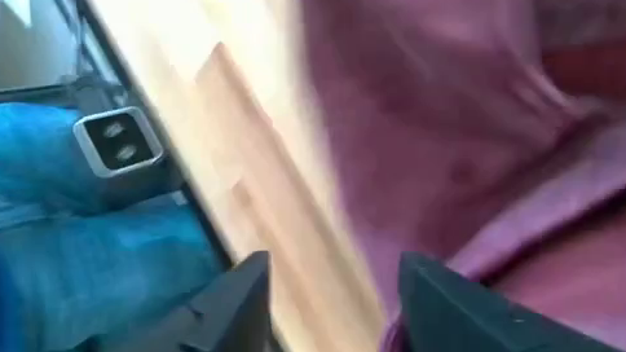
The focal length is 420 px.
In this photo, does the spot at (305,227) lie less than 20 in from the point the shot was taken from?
yes
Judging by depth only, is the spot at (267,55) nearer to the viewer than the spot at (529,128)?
no
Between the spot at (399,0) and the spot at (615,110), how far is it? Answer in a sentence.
In the real scene, the spot at (615,110) and the spot at (399,0) are separated by 3.1 in, point to point.
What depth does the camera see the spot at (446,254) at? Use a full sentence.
The camera's distance to the spot at (446,254) comes out to 6.6 in.
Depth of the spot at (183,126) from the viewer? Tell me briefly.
The depth at the spot at (183,126) is 11.4 in.
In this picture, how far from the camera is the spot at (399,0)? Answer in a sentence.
From where the picture was taken, the spot at (399,0) is about 6.0 in away.
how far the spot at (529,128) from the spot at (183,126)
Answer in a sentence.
The segment joining the spot at (529,128) and the spot at (183,126) has a length of 8.7 in.
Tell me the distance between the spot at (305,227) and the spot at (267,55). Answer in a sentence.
The straight-line distance between the spot at (305,227) and the spot at (267,55) is 3.8 in.
